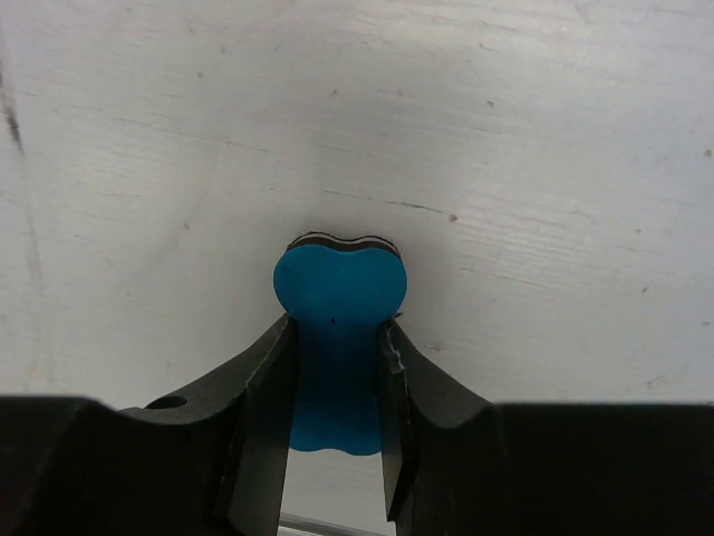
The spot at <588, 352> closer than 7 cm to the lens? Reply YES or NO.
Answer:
NO
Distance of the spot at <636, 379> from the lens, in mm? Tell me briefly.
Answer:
The spot at <636, 379> lies at roughly 154 mm from the camera.
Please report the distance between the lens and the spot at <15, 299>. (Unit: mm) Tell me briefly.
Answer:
The range from the camera to the spot at <15, 299> is 174 mm.
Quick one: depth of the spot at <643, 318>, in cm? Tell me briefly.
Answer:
The depth of the spot at <643, 318> is 14.5 cm.
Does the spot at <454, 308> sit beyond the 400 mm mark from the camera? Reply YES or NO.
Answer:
NO
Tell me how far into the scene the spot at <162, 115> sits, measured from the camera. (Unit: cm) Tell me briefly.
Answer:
From the viewpoint of this photo, the spot at <162, 115> is 13.7 cm away.
